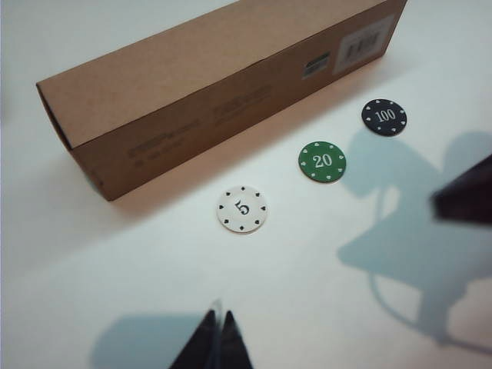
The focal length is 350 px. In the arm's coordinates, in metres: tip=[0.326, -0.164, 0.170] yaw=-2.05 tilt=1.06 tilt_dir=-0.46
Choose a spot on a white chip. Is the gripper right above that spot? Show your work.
White chip: at (241, 207)
Where the gripper would land: below the picture
Error right in the picture ≈ -0.004 m
Error up in the picture ≈ 0.107 m
Picture right, in the arm's axes = (cos(yaw), sin(yaw)) = (cos(-2.05), sin(-2.05)) = (-0.461, -0.887)
Picture up, in the arm's axes = (-sin(yaw), cos(yaw)) = (0.887, -0.461)
Move = error right * picture right + error up * picture up = -0.004 * (-0.461, -0.887) + 0.107 * (0.887, -0.461) = (0.097, -0.046) m
Target = tip + move = (0.326, -0.164) + (0.097, -0.046) = (0.423, -0.210) m
Length of the move = sqrt(0.097^2 + (-0.046)^2) = 0.107 m
Lined up (within 0.02 m)? 0.107 >= 0.02, so no
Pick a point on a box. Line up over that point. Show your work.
Box: at (134, 111)
Where the gripper would land: below the picture
Error right in the picture ≈ -0.070 m
Error up in the picture ≈ 0.136 m
Picture right, in the arm's axes = (cos(yaw), sin(yaw)) = (cos(-2.05), sin(-2.05)) = (-0.461, -0.887)
Picture up, in the arm's axes = (-sin(yaw), cos(yaw)) = (0.887, -0.461)
Move = error right * picture right + error up * picture up = -0.070 * (-0.461, -0.887) + 0.136 * (0.887, -0.461) = (0.153, -0.001) m
Target = tip + move = (0.326, -0.164) + (0.153, -0.001) = (0.479, -0.165) m
Length of the move = sqrt(0.153^2 + (-0.001)^2) = 0.153 m
Lined up already (within 0.02 m)? 0.153 >= 0.02, so no
